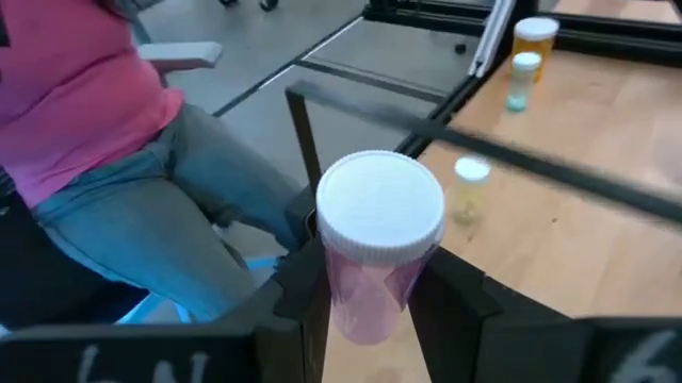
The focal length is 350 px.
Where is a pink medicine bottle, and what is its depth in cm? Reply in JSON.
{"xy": [379, 253], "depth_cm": 6.8}
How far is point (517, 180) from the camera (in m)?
0.34
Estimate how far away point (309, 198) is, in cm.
28.9
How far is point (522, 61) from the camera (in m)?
0.37
